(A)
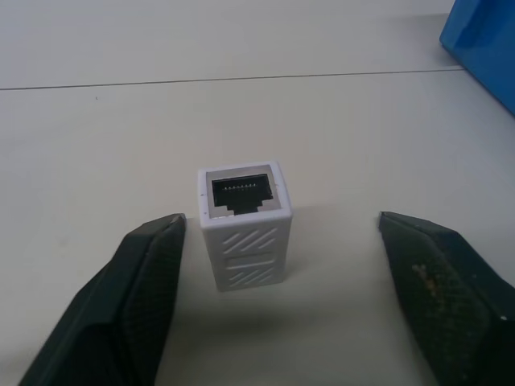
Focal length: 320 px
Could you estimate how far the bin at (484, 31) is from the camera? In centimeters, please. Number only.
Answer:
15
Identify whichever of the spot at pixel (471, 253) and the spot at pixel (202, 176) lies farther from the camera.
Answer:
spot at pixel (202, 176)
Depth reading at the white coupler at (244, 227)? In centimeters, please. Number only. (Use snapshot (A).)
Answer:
8
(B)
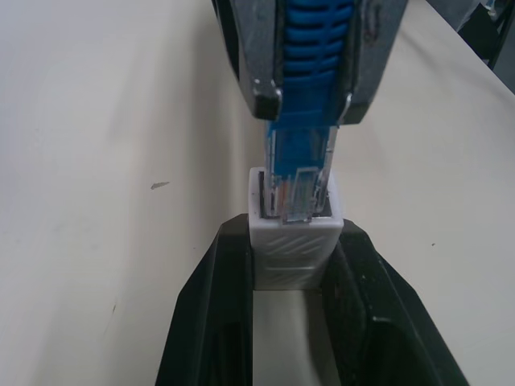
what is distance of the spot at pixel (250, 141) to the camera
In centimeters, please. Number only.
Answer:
14
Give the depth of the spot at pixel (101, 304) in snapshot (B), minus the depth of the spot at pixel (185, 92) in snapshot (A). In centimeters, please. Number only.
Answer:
-7
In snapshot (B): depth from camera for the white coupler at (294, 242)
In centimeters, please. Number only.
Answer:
7
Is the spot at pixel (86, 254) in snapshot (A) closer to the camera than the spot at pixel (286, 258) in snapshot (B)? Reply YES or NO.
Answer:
NO
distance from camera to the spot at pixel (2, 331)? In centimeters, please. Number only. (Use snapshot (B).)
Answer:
9
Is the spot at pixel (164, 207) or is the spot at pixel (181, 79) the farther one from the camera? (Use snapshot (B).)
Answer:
spot at pixel (181, 79)
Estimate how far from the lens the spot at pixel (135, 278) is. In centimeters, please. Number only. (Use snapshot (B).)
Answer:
10
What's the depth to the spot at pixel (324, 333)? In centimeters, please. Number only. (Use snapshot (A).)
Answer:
9
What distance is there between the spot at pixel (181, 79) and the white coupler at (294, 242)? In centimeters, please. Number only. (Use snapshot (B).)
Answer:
13
